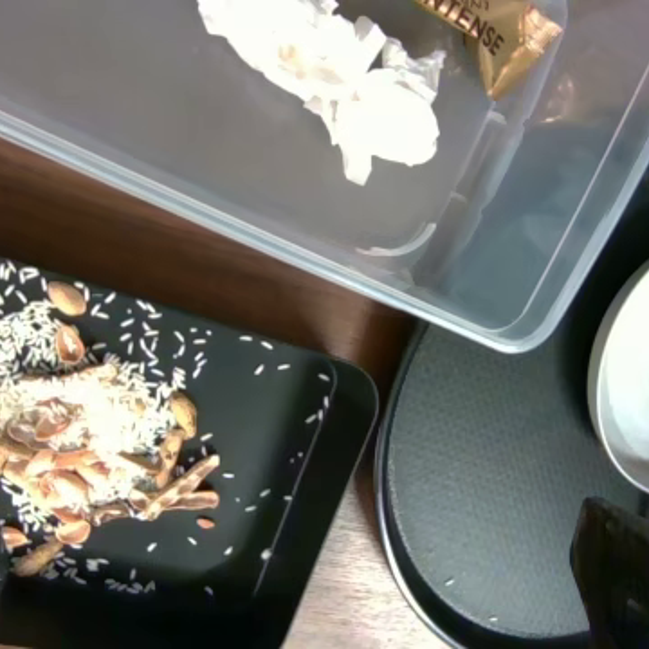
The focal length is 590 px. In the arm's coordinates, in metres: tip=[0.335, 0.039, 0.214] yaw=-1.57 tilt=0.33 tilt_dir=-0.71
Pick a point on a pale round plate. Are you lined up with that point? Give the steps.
Pale round plate: at (642, 363)
Where the gripper would land: (199, 301)
Error right in the image ~ 0.283 m
Error up in the image ~ -0.046 m
Image right, in the arm's axes = (cos(yaw), sin(yaw)) = (cos(-1.57), sin(-1.57)) = (0.001, -1.000)
Image up, in the arm's axes = (-sin(yaw), cos(yaw)) = (1.000, 0.001)
Move = error right * image right + error up * image up = 0.283 * (0.001, -1.000) + (-0.046) * (1.000, 0.001) = (-0.046, -0.283) m
New position = tip + move = (0.335, 0.039) + (-0.046, -0.283) = (0.289, -0.244) m
Length of the move = sqrt((-0.046)**2 + (-0.283)**2) = 0.287 m
Lined up (within 0.02 m)? 0.287 >= 0.02, so no
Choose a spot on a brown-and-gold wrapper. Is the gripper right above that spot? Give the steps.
Brown-and-gold wrapper: at (511, 33)
Where the gripper would land: (199, 301)
Error right in the image ~ 0.149 m
Error up in the image ~ 0.134 m
Image right, in the arm's axes = (cos(yaw), sin(yaw)) = (cos(-1.57), sin(-1.57)) = (0.001, -1.000)
Image up, in the arm's axes = (-sin(yaw), cos(yaw)) = (1.000, 0.001)
Move = error right * image right + error up * image up = 0.149 * (0.001, -1.000) + 0.134 * (1.000, 0.001) = (0.134, -0.149) m
New position = tip + move = (0.335, 0.039) + (0.134, -0.149) = (0.469, -0.110) m
Length of the move = sqrt(0.134**2 + (-0.149)**2) = 0.200 m
Lined up (within 0.02 m)? 0.200 >= 0.02, so no
